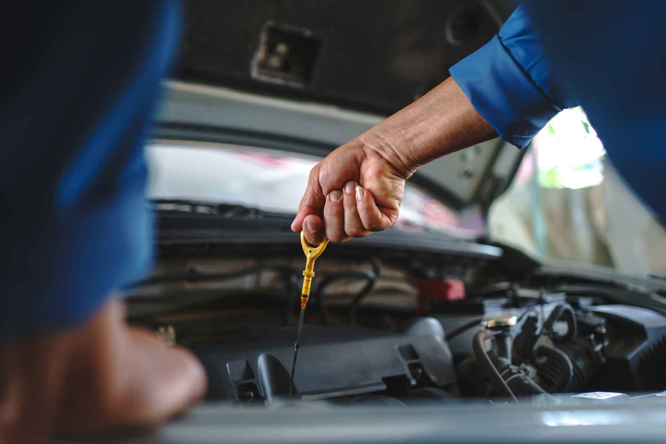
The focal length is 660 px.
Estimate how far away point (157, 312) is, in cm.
126.9
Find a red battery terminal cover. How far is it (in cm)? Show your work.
Position in the image: (441, 291)
Edge pixels: (418, 292), (464, 289)
Size in the image = √((464 − 418)² + (292 − 289)²) = 46 px
Actual size ≈ 8.8 cm
Distance from the camera = focal length × actual size ÷ size in the image = 660 × 8.8 ÷ 46 = 126.3 cm
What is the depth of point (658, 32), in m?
0.662
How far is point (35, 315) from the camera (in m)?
0.485
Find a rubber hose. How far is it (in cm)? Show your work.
Position in the image: (489, 363)
Edge pixels: (476, 334), (516, 403)
Size in the image = √((516 − 476)² + (403 − 334)²) = 80 px
Actual size ≈ 11.4 cm
Distance from the camera = focal length × actual size ÷ size in the image = 660 × 11.4 ÷ 80 = 94.0 cm
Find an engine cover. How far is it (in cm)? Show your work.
Position in the image: (326, 361)
Edge pixels: (206, 369), (449, 353)
Size in the image = √((449 − 206)² + (369 − 353)²) = 244 px
Actual size ≈ 35.9 cm
Distance from the camera = focal length × actual size ÷ size in the image = 660 × 35.9 ÷ 244 = 97.1 cm
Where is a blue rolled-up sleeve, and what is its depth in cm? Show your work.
Position in the image: (514, 82)
Edge pixels: (499, 30), (529, 142)
Size in the image = √((529 − 499)² + (142 − 30)²) = 116 px
Actual size ≈ 15.8 cm
Distance from the camera = focal length × actual size ÷ size in the image = 660 × 15.8 ÷ 116 = 89.9 cm
